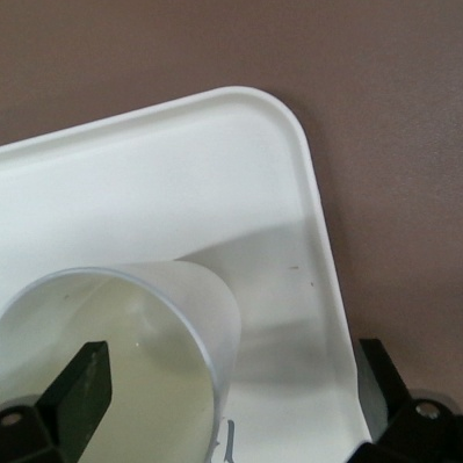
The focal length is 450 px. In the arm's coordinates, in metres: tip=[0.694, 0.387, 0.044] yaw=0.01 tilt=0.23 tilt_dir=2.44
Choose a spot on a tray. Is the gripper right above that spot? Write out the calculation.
Tray: pixel (202, 178)
Going straight down, the gripper lands at: (233, 349)
Offset right in the picture ≈ -0.024 m
Offset up in the picture ≈ 0.065 m
Picture right, in the arm's axes = (cos(yaw), sin(yaw)) = (cos(0.01), sin(0.01)) = (1.000, 0.010)
Picture up, in the arm's axes = (-sin(yaw), cos(yaw)) = (-0.010, 1.000)
Move = offset right · picture right + offset up · picture up = -0.024 · (1.000, 0.010) + 0.065 · (-0.010, 1.000) = (-0.025, 0.065) m
New position = tip + move = (0.694, 0.387) + (-0.025, 0.065) = (0.669, 0.452) m
Length of the move = √((-0.025)² + 0.065²) = 0.070 m
Lined up (within 0.02 m)? 0.070 ≥ 0.02, so no
